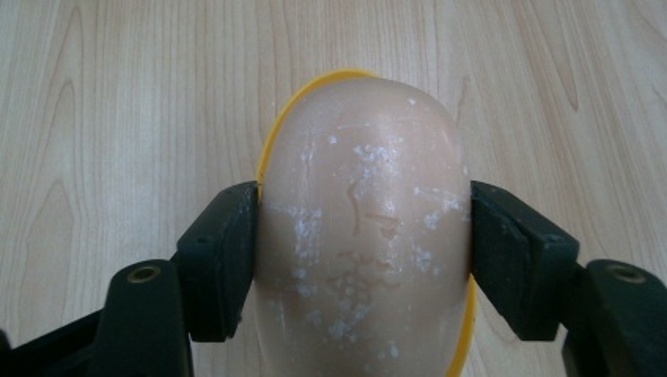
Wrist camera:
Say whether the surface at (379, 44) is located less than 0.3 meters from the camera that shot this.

Yes.

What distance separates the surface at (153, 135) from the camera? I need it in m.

0.184

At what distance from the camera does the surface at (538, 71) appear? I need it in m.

0.194

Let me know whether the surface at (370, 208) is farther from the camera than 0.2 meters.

No.

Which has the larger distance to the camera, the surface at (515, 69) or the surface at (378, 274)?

surface at (515, 69)

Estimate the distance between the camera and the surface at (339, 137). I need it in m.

0.081

